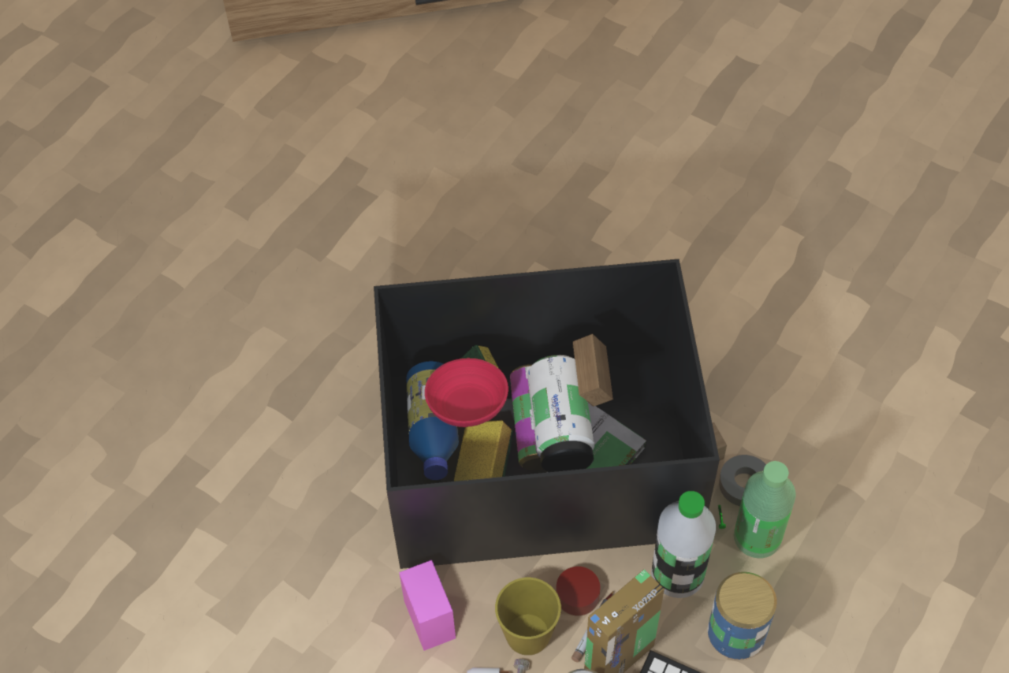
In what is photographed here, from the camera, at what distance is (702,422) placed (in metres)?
1.877

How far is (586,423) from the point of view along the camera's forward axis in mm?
1909

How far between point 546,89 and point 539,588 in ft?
2.950

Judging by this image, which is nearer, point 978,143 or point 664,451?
point 664,451

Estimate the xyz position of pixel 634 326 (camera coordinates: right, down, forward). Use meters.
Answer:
(0.181, -0.014, 2.092)

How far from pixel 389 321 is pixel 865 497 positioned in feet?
2.229

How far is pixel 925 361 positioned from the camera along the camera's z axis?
2.142 metres

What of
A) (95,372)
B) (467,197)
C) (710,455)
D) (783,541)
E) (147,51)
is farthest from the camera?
(147,51)

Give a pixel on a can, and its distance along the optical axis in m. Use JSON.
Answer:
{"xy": [742, 615], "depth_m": 1.821}

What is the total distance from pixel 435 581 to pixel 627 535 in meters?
0.266

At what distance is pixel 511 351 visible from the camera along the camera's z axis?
6.933 feet

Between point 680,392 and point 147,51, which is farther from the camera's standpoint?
point 147,51

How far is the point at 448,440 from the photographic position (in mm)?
1938

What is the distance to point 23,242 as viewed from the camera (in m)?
2.282

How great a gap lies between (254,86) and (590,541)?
3.198 feet

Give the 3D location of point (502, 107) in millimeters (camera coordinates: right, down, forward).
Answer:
(-3, -366, 2415)

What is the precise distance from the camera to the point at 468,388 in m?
1.980

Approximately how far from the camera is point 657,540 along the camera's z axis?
188.2cm
